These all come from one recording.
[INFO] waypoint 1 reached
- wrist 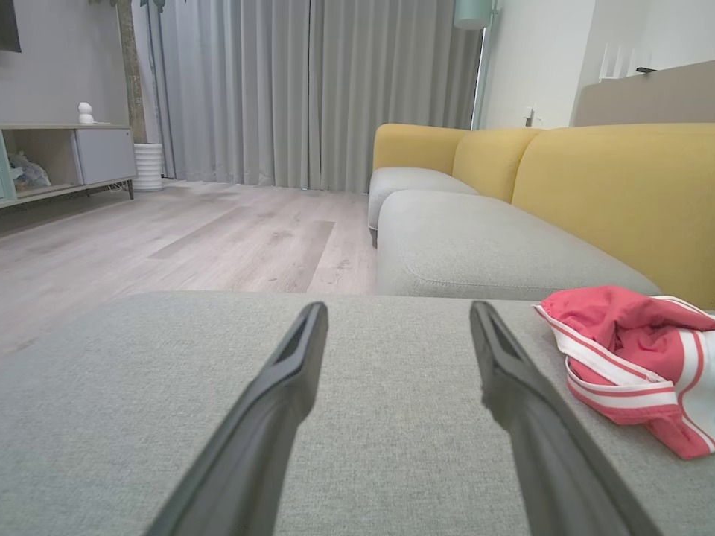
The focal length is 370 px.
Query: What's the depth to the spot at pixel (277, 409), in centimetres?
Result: 7
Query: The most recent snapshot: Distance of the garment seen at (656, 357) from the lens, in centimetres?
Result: 24
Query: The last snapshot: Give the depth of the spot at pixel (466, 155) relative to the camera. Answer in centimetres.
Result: 238
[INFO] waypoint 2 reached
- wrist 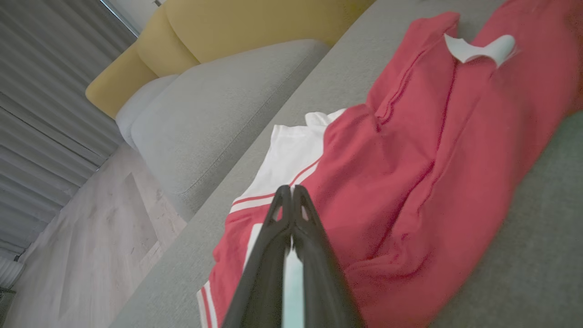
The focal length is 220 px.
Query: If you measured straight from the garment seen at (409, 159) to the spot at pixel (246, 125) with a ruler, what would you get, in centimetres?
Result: 39
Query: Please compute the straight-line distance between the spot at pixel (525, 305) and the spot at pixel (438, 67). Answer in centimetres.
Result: 15
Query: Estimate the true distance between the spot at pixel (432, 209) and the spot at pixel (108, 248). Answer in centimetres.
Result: 167
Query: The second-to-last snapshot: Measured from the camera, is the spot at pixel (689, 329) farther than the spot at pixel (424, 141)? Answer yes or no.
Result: No.
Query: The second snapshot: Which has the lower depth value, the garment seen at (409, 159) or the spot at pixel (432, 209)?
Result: spot at pixel (432, 209)
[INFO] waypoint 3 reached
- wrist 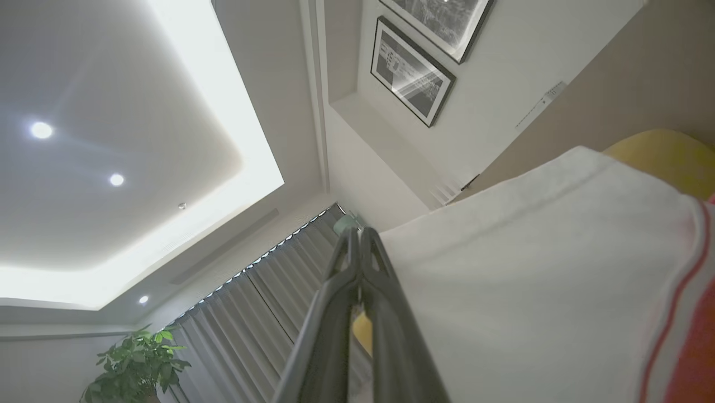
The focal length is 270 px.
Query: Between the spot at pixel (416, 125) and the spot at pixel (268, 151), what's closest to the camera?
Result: spot at pixel (416, 125)
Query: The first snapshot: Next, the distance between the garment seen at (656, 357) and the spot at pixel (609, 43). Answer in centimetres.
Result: 196
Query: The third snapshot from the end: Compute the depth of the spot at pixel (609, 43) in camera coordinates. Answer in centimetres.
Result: 156
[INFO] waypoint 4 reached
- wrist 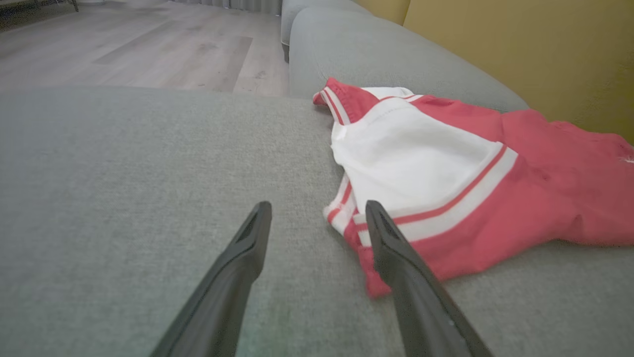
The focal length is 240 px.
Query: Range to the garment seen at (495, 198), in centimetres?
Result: 15
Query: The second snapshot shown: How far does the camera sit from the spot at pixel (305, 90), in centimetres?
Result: 34
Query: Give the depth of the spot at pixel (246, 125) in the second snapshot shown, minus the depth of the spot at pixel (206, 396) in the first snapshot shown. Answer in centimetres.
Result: 20
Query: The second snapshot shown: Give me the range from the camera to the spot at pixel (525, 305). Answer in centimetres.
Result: 10
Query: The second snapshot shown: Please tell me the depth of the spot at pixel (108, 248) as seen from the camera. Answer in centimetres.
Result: 126
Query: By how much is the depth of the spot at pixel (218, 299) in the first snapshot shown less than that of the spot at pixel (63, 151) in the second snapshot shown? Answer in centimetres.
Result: 205
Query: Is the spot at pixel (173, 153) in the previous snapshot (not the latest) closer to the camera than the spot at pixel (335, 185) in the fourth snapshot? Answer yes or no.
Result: No.
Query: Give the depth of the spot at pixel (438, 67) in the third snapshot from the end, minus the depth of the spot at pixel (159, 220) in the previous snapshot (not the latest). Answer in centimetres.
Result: -231
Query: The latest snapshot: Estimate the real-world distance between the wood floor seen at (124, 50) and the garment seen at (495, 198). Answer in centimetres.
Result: 186
